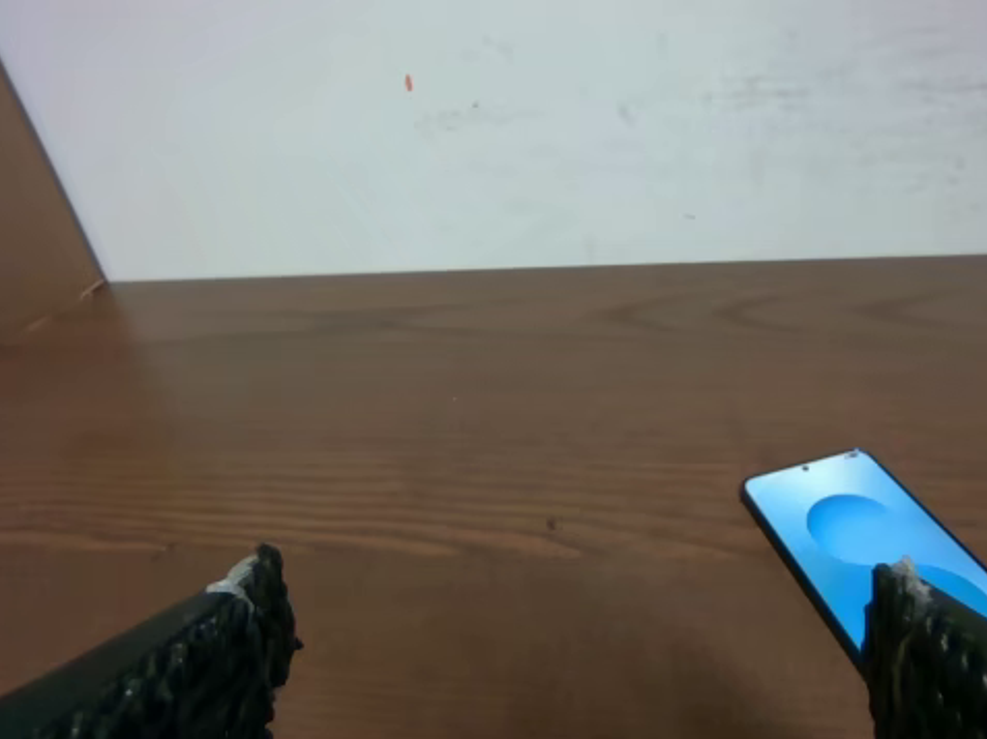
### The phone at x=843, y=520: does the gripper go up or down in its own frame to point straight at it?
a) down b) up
a

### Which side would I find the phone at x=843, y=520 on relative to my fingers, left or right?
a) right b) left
a

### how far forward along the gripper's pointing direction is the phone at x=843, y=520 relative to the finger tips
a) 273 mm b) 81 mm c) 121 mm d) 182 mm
d

